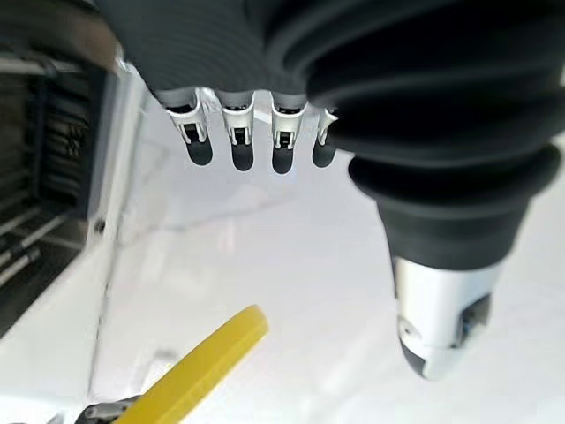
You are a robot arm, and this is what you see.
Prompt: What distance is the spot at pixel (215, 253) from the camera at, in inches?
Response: Looking through the camera, the spot at pixel (215, 253) is about 25.1 inches away.

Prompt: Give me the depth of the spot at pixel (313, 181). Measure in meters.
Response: The depth of the spot at pixel (313, 181) is 0.573 meters.

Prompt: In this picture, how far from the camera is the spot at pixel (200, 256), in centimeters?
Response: The z-distance from the camera to the spot at pixel (200, 256) is 63.7 centimeters.

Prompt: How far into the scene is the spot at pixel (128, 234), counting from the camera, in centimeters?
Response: In camera coordinates, the spot at pixel (128, 234) has a depth of 59.1 centimeters.

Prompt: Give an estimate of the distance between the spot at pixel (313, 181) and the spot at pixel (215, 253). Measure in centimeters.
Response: The vector from the spot at pixel (313, 181) to the spot at pixel (215, 253) has a length of 27.8 centimeters.

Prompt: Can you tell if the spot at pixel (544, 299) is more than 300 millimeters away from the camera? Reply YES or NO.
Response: YES

